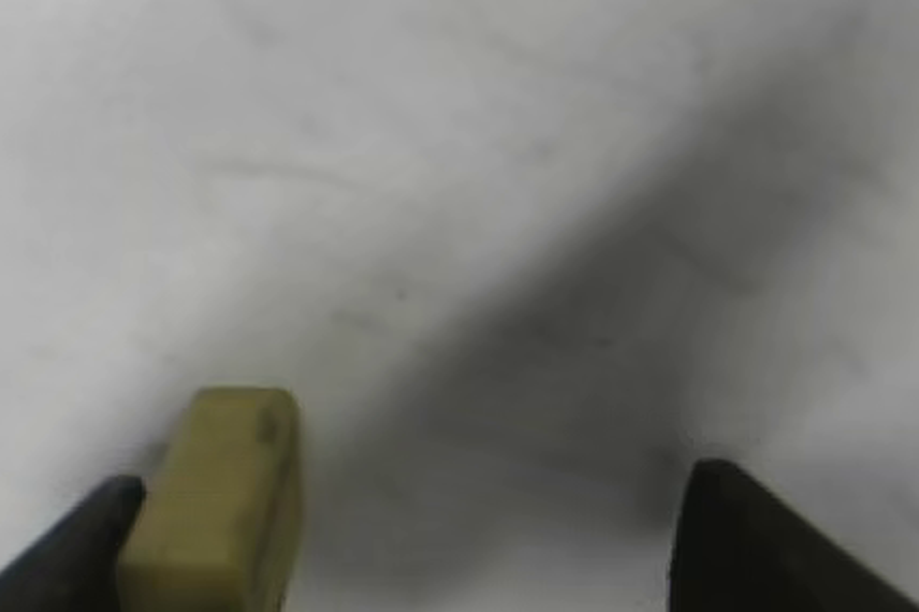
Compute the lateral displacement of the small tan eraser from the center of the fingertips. 2.0 centimeters to the left
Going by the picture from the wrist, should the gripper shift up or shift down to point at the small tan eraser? up
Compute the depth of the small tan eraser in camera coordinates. approx. 9.9 centimeters
